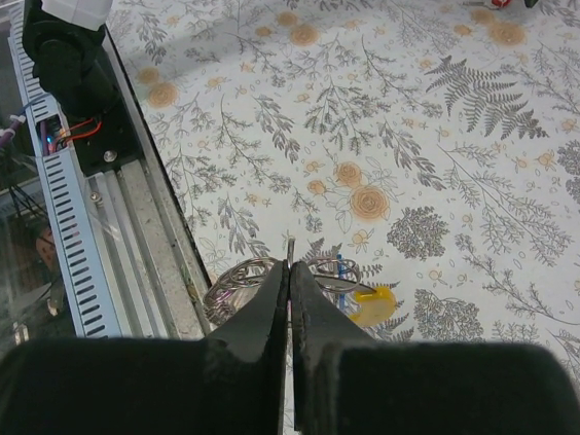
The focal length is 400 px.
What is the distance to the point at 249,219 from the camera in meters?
0.424

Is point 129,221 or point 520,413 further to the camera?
point 129,221

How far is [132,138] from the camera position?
465 mm

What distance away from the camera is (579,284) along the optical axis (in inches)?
14.75

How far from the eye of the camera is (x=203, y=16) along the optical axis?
562mm

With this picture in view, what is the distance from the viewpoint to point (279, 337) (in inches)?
3.11

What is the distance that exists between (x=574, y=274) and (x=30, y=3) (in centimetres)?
55.9

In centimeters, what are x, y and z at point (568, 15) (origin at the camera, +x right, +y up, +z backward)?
(36.9, 26.8, -52.5)

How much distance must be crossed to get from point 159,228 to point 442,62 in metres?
0.397

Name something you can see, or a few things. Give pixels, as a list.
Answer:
- yellow key [372,304]
- keyring [237,281]

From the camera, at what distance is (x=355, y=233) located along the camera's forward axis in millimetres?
410

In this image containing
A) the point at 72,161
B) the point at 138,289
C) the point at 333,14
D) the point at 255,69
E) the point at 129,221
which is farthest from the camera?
the point at 333,14

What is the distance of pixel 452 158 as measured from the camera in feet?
1.446

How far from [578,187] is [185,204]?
418 mm

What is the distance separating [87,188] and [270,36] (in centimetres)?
30.4

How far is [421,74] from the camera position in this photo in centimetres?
49.5

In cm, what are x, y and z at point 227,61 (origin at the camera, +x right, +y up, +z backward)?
(-8.1, 20.3, -52.3)

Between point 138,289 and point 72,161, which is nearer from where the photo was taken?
point 138,289
